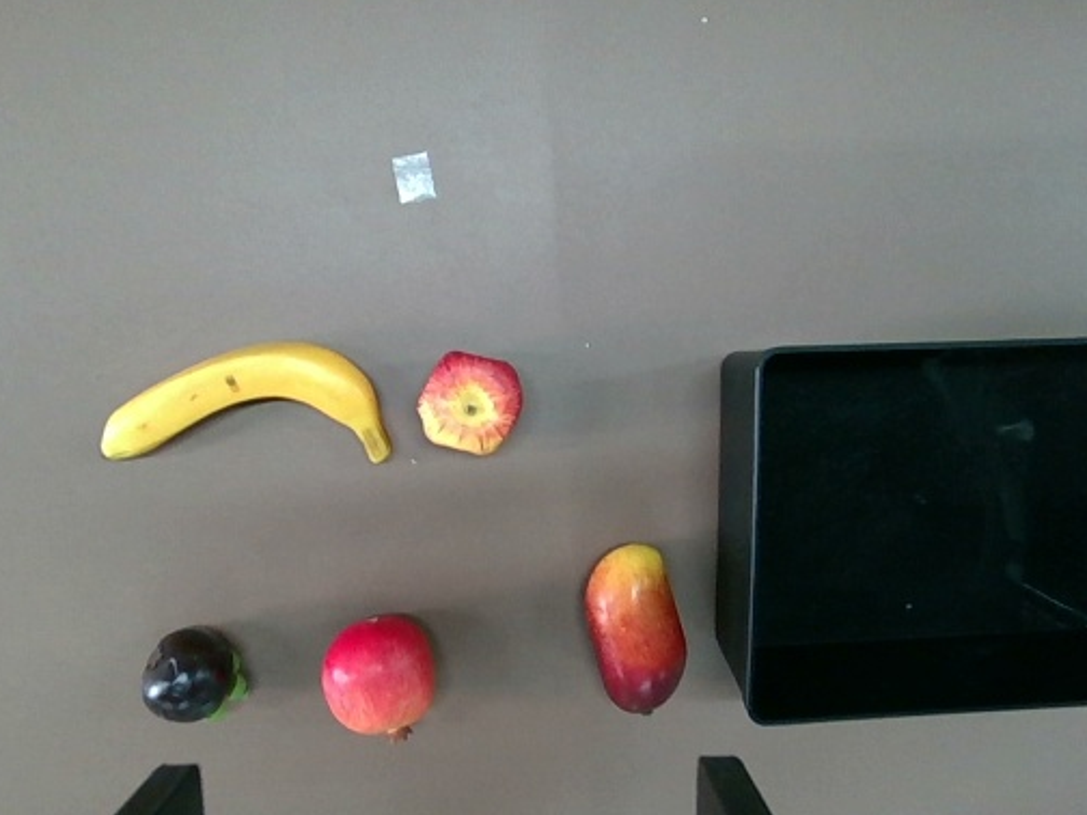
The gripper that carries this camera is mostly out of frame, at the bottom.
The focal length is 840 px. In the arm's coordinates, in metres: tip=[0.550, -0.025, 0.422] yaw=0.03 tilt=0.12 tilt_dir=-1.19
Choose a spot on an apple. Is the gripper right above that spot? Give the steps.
Apple: pixel (471, 402)
Spot straight below the gripper: (468, 445)
Offset right in the picture ≈ 0.002 m
Offset up in the picture ≈ 0.027 m
Picture right, in the arm's axes = (cos(yaw), sin(yaw)) = (cos(0.03), sin(0.03)) = (1.000, 0.030)
Picture up, in the arm's axes = (-sin(yaw), cos(yaw)) = (-0.030, 1.000)
Move = offset right × picture right + offset up × picture up = 0.002 × (1.000, 0.030) + 0.027 × (-0.030, 1.000) = (0.001, 0.027) m
Target = tip + move = (0.550, -0.025) + (0.001, 0.027) = (0.551, 0.002) m
Length of the move = √(0.001² + 0.027²) = 0.027 m
Lined up (within 0.02 m)? 0.027 ≥ 0.02, so no
